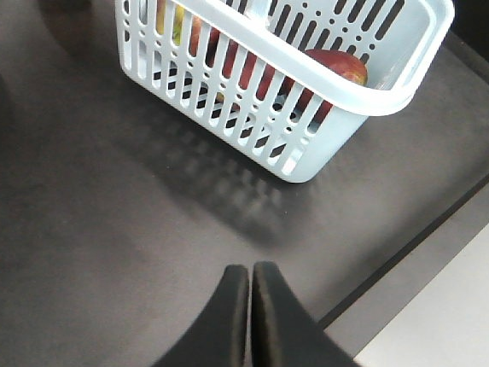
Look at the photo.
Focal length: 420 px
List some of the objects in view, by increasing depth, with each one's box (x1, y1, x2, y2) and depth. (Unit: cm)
- white plastic basket: [116, 0, 454, 183], 31.7 cm
- red apple: [156, 0, 219, 56], 32.5 cm
- red apple: [218, 41, 275, 101], 32.6 cm
- red apple: [282, 49, 368, 122], 40.7 cm

